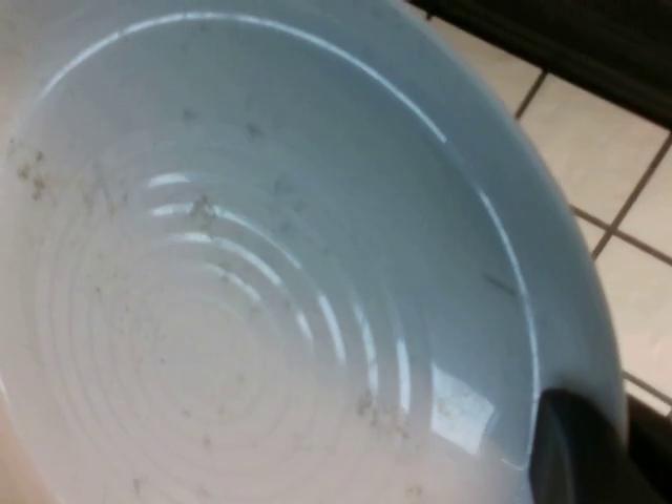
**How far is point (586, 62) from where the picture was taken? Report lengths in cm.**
~19.4cm.

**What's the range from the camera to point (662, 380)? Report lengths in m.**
~0.198m.

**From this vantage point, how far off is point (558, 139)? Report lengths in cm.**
~20.2cm.

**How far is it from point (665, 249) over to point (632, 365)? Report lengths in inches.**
~1.5in.

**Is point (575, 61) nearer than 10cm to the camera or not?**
No.

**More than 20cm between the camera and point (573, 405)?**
No.

